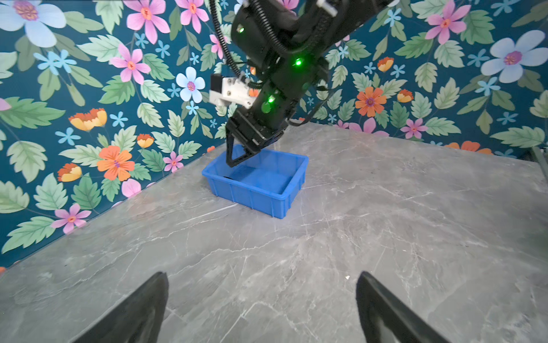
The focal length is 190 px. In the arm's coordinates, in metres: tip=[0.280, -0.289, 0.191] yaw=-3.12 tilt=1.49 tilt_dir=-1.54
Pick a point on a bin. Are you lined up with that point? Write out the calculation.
Bin: at (255, 196)
Going straight down, the gripper lands: below the picture
Offset right in the picture ≈ -0.033 m
Offset up in the picture ≈ 0.239 m
Picture right, in the arm's axes = (cos(yaw), sin(yaw)) = (cos(-3.12), sin(-3.12)) = (-1.000, -0.022)
Picture up, in the arm's axes = (-sin(yaw), cos(yaw)) = (0.022, -1.000)
Move = offset right × picture right + offset up × picture up = -0.033 × (-1.000, -0.022) + 0.239 × (0.022, -1.000) = (0.038, -0.238) m
Target = tip + move = (0.280, -0.289) + (0.038, -0.238) = (0.318, -0.527) m
Distance to move = √(0.038² + (-0.238)²) = 0.241 m
Lined up (within 0.02 m)? 0.241 ≥ 0.02, so no
